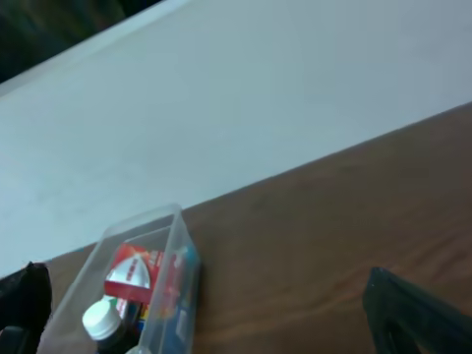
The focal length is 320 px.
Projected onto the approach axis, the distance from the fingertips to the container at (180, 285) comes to 23.1 cm.
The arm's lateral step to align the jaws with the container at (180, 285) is 3.4 cm left.
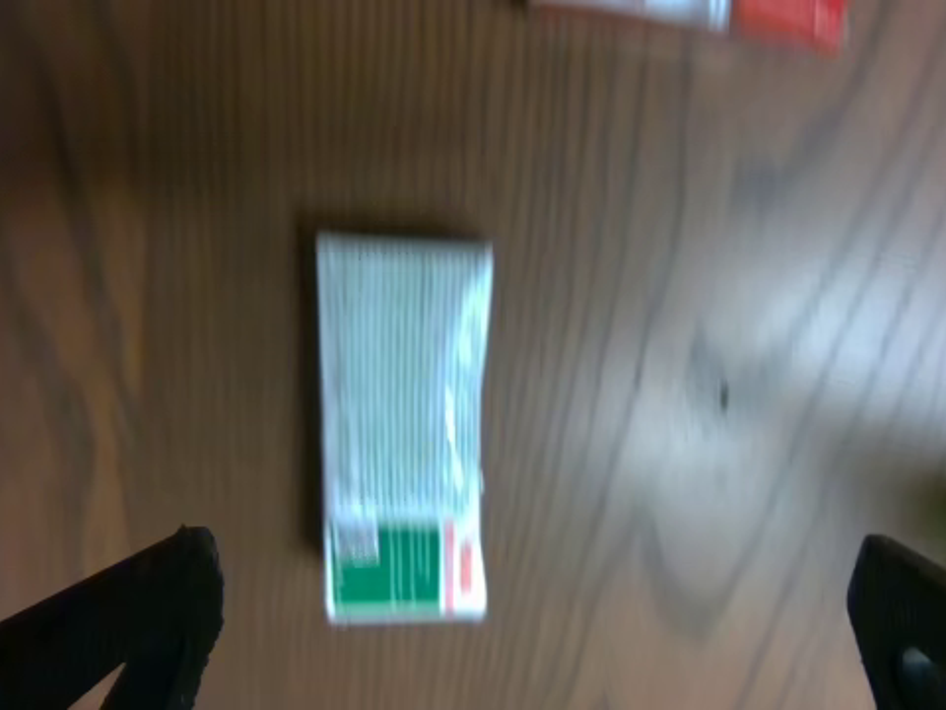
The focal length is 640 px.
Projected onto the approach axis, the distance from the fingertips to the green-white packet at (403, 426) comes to 9.0 cm.
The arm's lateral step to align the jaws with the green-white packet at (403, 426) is 3.9 cm left.
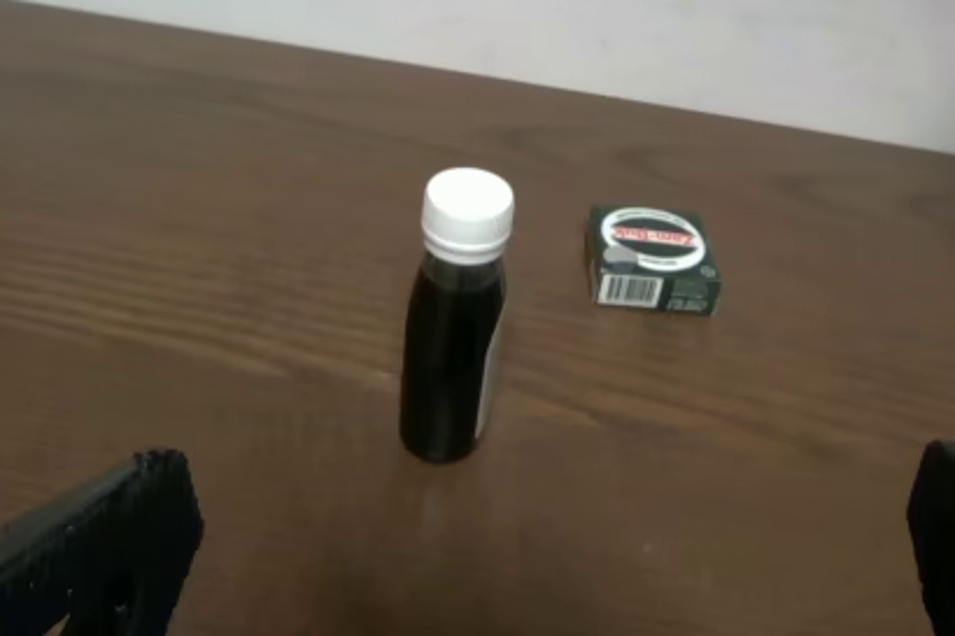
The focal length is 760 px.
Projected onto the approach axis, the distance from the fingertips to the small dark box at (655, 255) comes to 26.8 cm.
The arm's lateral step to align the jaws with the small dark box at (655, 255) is 6.1 cm right.
